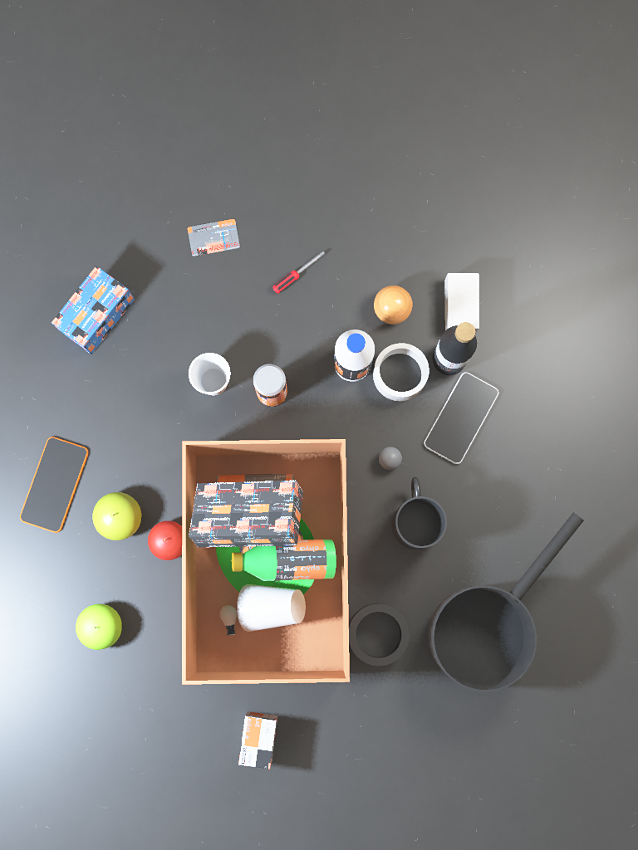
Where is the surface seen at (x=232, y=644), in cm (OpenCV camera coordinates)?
(-14.7, 37.3, 202.8)

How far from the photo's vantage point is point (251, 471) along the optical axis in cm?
206.6

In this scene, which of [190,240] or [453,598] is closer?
[453,598]

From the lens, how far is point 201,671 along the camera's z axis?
6.636 feet

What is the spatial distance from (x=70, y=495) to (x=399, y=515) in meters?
0.568

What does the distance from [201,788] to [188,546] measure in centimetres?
42.1

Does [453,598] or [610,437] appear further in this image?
[610,437]

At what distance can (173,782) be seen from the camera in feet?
6.568

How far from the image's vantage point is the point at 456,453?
2066 mm

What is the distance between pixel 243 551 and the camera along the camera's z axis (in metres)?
1.941

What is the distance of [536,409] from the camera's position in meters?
2.084

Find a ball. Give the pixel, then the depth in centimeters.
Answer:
[390, 458], 203.3 centimeters

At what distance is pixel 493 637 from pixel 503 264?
0.651 metres

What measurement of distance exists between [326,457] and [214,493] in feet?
0.835

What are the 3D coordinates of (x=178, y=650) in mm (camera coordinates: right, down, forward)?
(-239, 383, 2030)

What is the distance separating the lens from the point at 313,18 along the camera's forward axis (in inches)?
85.66

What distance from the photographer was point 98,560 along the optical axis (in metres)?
2.049

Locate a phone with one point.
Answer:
(54,485)
